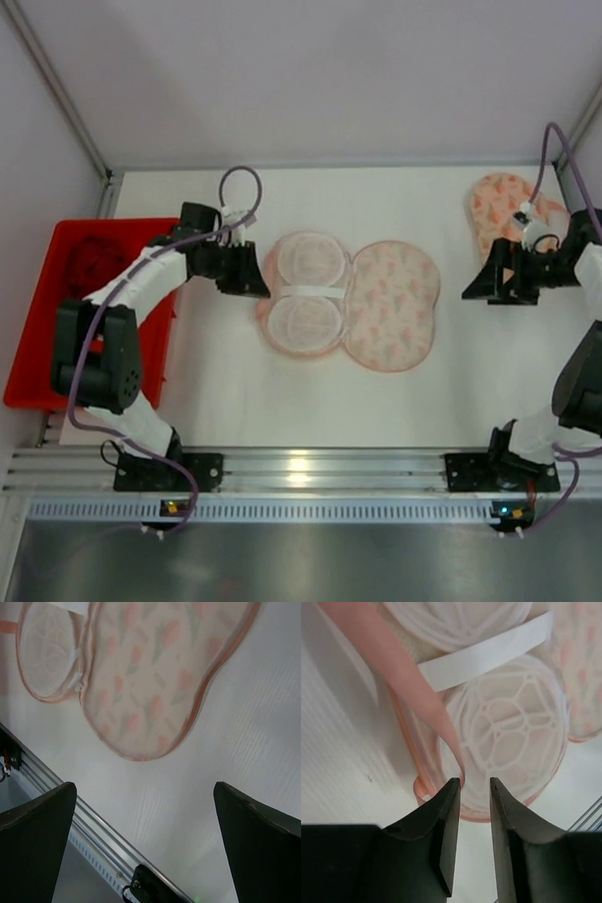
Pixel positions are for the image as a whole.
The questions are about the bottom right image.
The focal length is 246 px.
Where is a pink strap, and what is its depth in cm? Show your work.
Position in the image: (394, 665)
Edge pixels: (393, 690), (419, 669)
Apparent span = sqrt((419 - 393)^2 + (690 - 669)^2) = 33 px
Real span: about 2.4 cm
Depth = focal length * real span / apparent span = 246 * 2.4 / 33 = 17.9 cm
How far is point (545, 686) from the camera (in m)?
0.27
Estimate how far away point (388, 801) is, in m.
0.21
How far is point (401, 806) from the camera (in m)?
0.22
